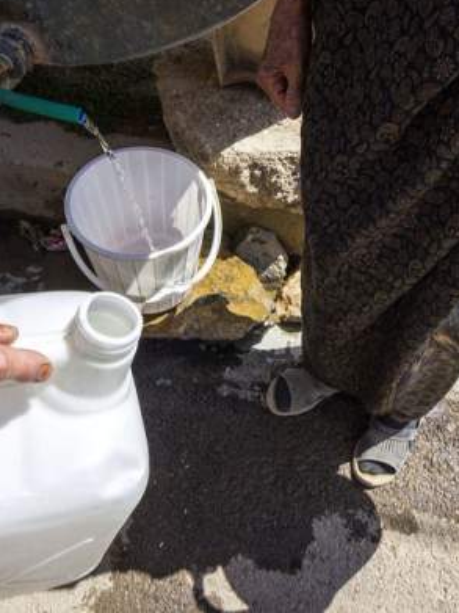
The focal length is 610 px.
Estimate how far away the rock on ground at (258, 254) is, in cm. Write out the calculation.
Edges: (239, 235), (284, 282)
Physical size ≈ 25.5 cm
Size in pixels = sqrt((284 - 239)^2 + (282 - 235)^2) = 65 px
Distance = focal length * physical size / size in pixels = 610 * 25.5 / 65 = 239.3 cm
